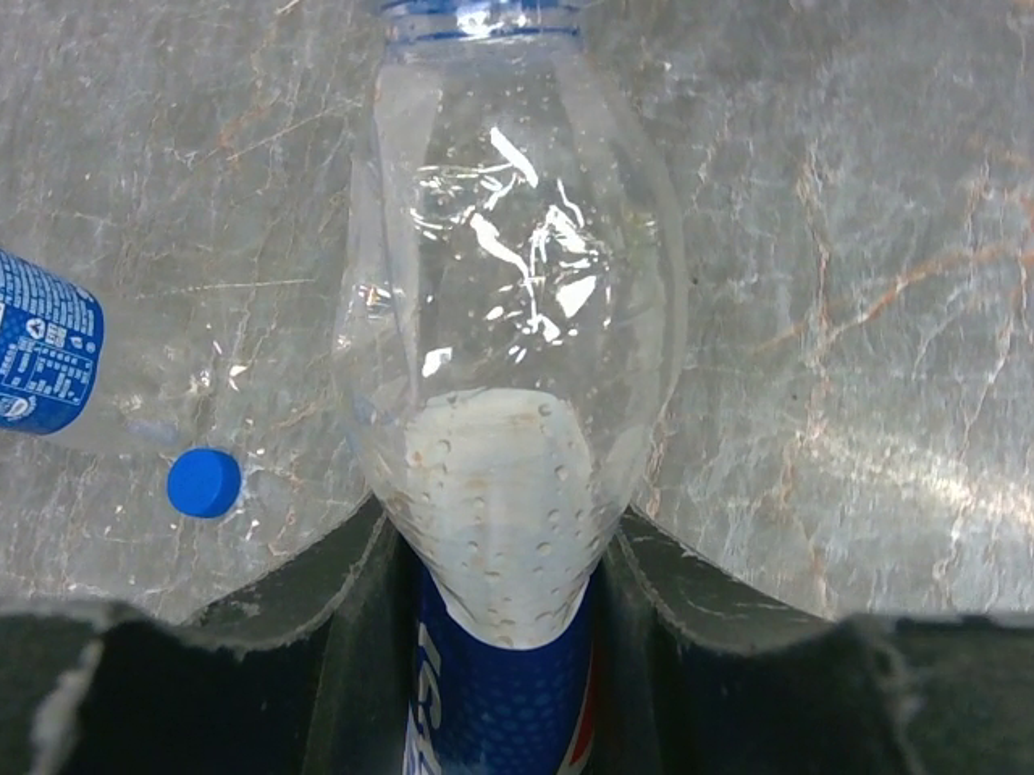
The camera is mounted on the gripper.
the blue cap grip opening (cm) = 3.2
